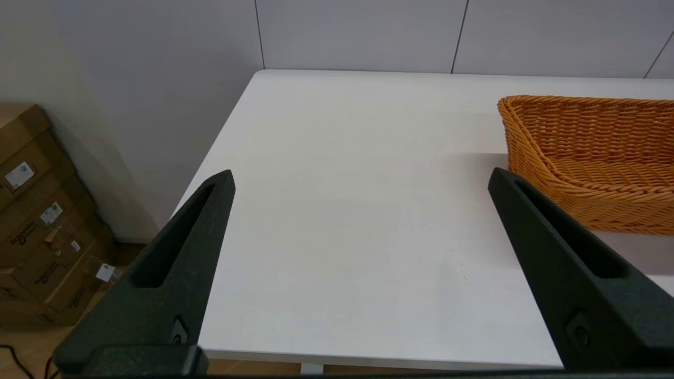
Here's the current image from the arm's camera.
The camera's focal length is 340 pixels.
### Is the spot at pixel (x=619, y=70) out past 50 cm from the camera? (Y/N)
Y

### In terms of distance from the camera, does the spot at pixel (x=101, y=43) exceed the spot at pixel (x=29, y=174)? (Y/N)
N

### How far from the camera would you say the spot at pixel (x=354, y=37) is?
68.5 cm or so.

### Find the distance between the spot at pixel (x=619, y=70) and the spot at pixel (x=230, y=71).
Just about 83.8 cm.

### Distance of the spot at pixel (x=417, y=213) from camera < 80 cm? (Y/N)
Y

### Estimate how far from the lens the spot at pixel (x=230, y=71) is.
Depth: 73.6 cm.

